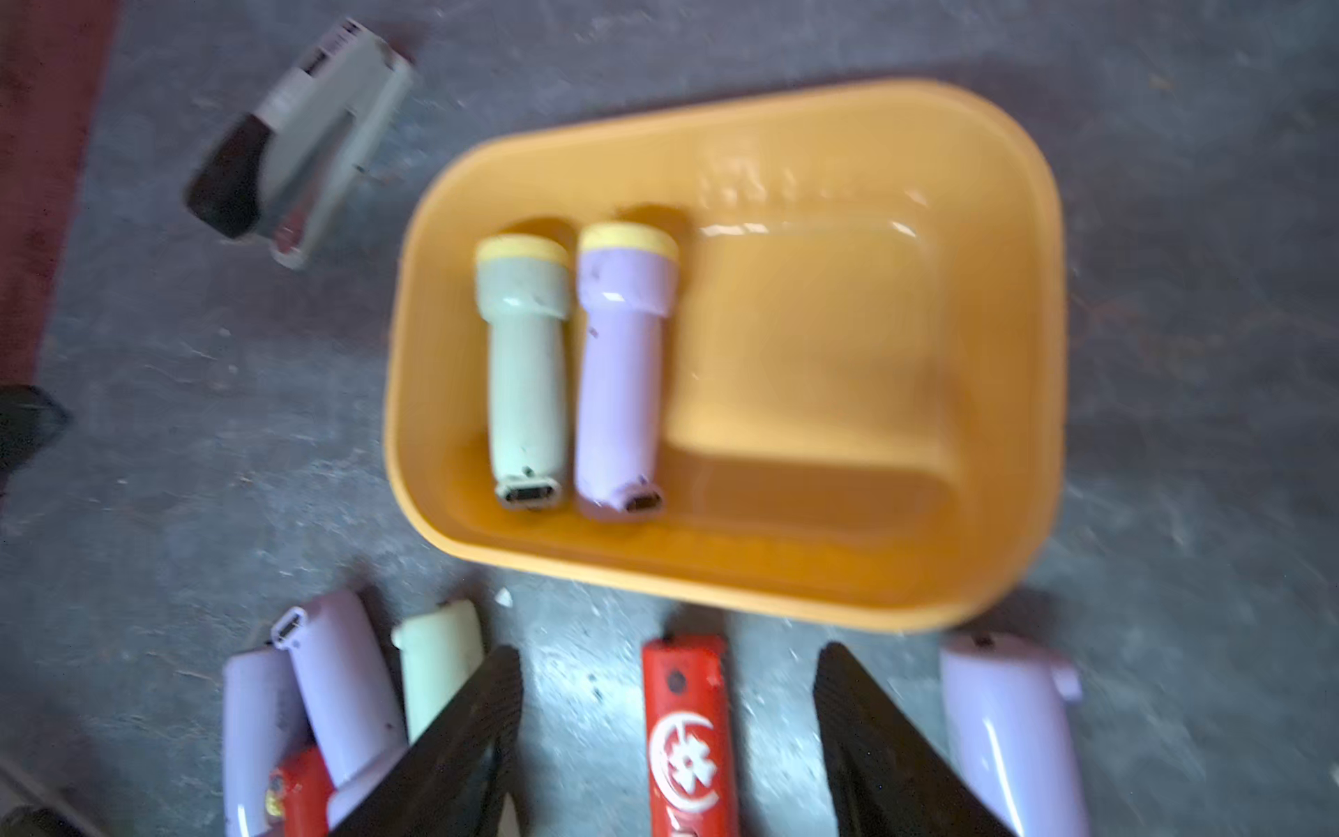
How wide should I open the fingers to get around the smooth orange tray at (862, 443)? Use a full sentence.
Measured across, the smooth orange tray at (862, 443) comes to 16.6 centimetres.
